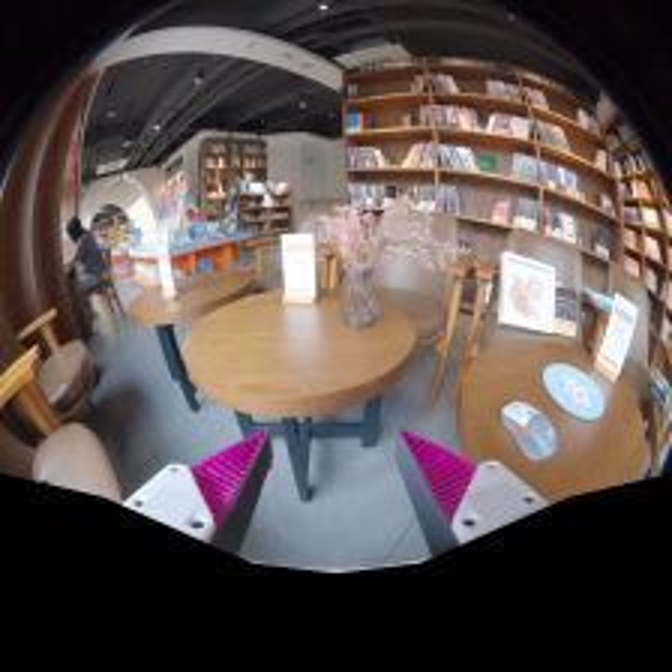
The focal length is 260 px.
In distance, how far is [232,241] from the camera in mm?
2668

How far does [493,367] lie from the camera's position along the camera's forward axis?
479mm

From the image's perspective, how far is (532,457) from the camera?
0.873 ft

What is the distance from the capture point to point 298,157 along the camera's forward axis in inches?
201.62

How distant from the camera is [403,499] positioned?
0.723 meters

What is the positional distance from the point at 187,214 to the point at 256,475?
3060 mm

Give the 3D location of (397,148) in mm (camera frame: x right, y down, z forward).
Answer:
(554, -1687, 1886)

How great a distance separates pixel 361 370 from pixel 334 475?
1.808ft

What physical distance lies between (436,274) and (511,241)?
1.390ft

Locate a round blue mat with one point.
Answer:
[574,388]

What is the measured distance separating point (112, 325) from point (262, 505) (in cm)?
259.4

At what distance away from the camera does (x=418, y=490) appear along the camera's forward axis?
10.0cm

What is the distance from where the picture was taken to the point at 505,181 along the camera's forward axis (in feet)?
4.634

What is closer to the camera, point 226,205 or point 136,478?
point 136,478

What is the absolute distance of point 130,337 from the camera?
1.754 meters

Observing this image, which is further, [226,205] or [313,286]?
[226,205]

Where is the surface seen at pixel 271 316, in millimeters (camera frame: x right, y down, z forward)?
(-179, -51, 710)

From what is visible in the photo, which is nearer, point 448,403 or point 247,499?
point 247,499

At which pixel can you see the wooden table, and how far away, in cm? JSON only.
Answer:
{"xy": [481, 451], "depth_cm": 30.2}
